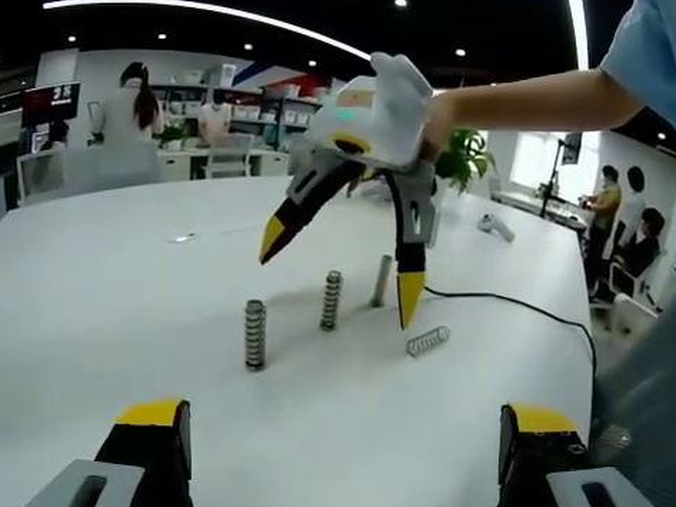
Locate the loose spring and estimate the distance from the camera (centimetres). Don't guess: give None if it isn't shown.
=> (428,339), 27.0 cm
Find the bare pin. Give the pixel, then the depth in centimetres. Don't guess: give None if it isn't shown.
=> (382,282), 33.1 cm
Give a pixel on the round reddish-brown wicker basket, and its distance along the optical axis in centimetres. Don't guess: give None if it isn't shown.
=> None
